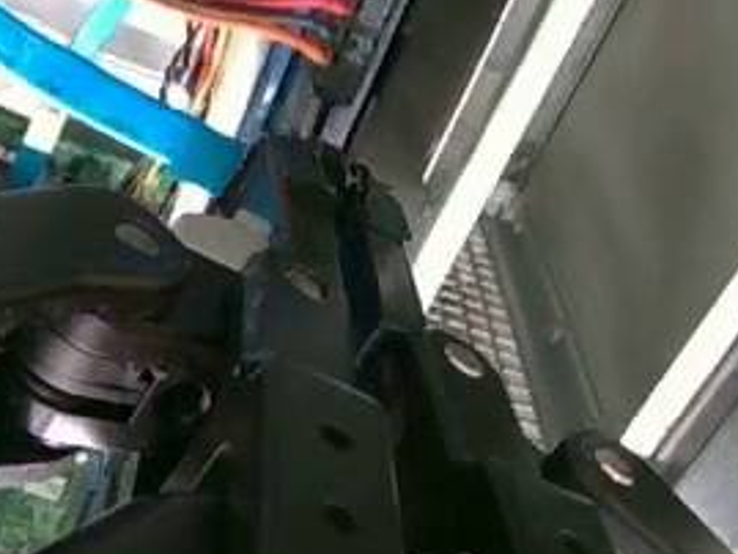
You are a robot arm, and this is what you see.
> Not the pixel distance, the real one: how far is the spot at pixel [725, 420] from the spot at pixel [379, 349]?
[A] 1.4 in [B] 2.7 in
B
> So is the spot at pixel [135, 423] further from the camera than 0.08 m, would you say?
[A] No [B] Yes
B
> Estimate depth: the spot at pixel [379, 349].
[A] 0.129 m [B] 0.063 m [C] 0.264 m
A
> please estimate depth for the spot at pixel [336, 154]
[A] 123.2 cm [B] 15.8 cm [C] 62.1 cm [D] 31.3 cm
B
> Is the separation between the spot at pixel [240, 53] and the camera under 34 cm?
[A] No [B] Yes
B
